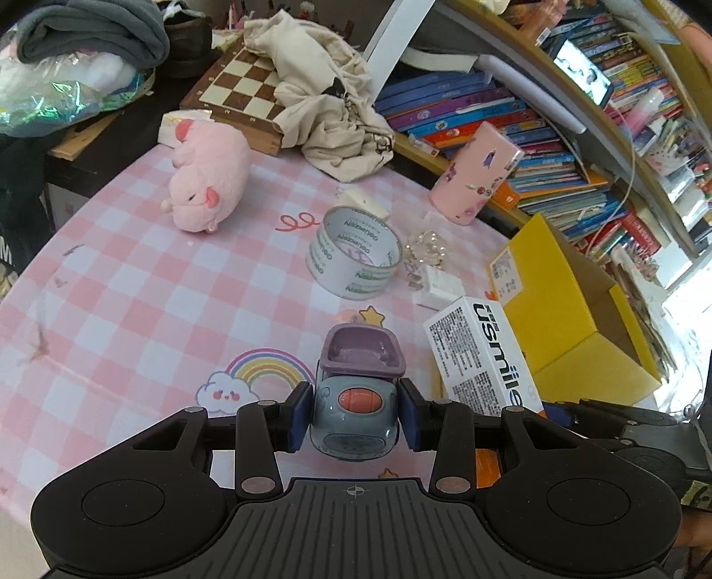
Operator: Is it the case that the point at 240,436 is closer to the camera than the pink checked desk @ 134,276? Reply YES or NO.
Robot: YES
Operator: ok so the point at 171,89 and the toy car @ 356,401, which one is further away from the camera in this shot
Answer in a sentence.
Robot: Out of the point at 171,89 and the toy car @ 356,401, the one further from the camera is the point at 171,89.
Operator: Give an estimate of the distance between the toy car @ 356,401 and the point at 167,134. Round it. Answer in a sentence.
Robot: The distance separating the toy car @ 356,401 and the point at 167,134 is roughly 0.37m.
